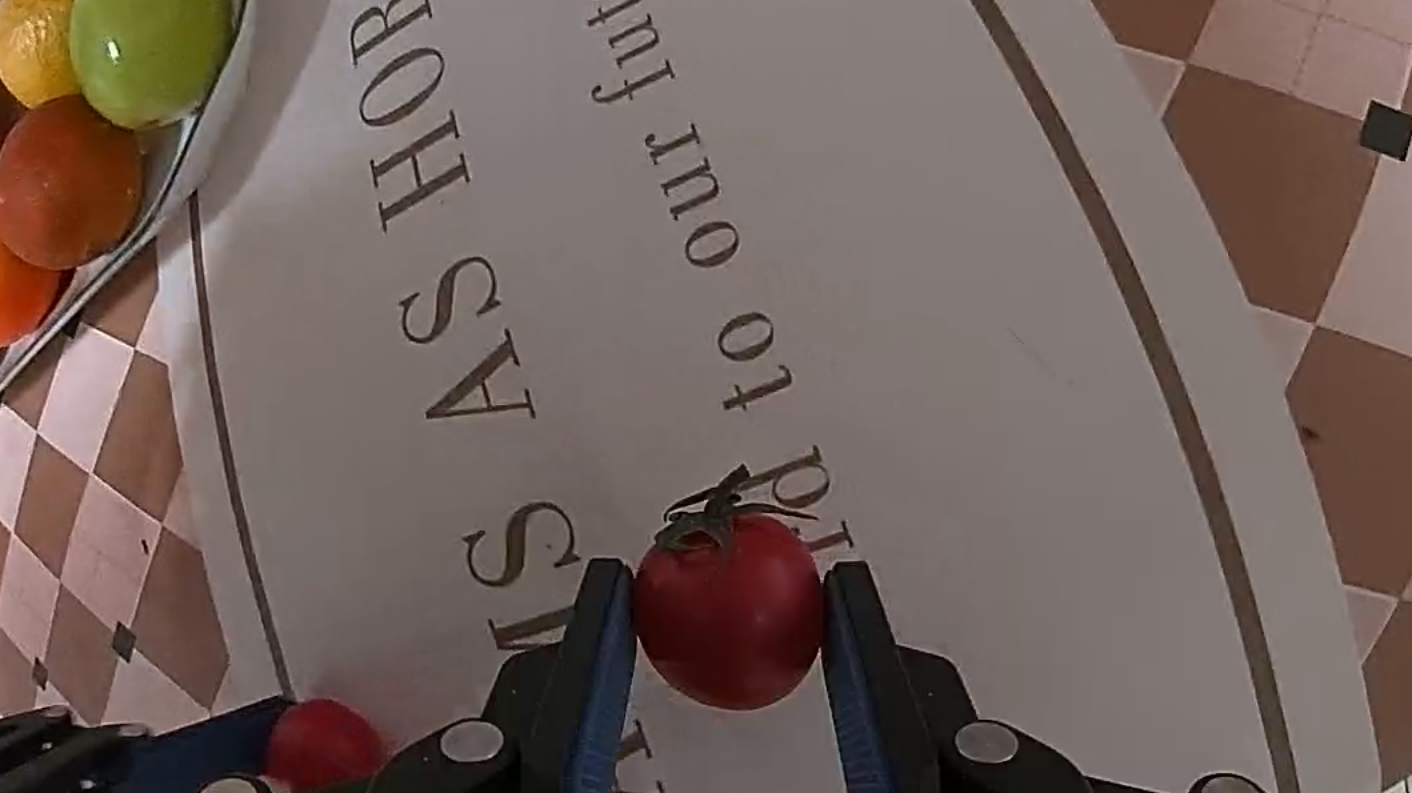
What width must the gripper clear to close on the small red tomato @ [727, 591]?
2.9 centimeters

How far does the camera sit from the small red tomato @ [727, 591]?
11.2 centimeters

